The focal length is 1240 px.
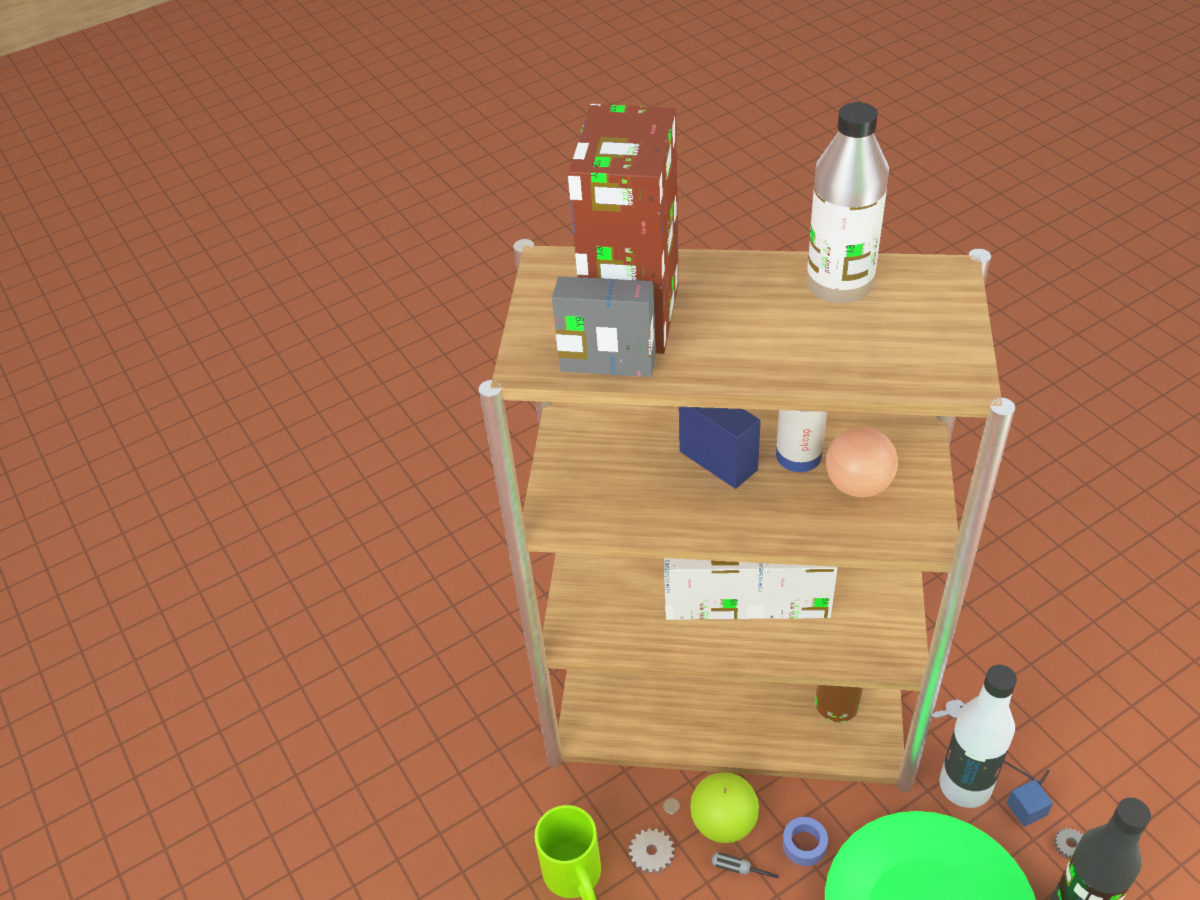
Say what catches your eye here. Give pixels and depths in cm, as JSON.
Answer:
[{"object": "box", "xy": [605, 326], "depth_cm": 99.0}, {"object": "block", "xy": [1029, 803], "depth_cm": 138.9}]

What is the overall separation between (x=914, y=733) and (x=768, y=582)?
0.239m

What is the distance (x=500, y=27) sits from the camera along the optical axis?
2.678 m

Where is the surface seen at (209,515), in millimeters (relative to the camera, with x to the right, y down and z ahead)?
(-563, 94, 1790)

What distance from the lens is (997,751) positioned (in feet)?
4.360

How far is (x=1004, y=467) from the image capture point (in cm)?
176.3

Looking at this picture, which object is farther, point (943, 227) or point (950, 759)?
point (943, 227)

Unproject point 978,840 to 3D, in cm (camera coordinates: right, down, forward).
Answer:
(42.0, 43.3, 137.7)

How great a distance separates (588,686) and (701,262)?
25.11 inches

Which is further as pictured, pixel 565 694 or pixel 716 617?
pixel 565 694

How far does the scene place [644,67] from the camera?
2.535 metres

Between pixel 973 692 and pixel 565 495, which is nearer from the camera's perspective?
pixel 565 495

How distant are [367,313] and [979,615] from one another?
1087 mm

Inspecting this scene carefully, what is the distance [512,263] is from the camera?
84.05 inches

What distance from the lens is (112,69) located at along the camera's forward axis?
2654mm

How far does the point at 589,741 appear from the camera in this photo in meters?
1.494

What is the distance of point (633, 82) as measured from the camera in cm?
249.9

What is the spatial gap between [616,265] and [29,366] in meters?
1.413
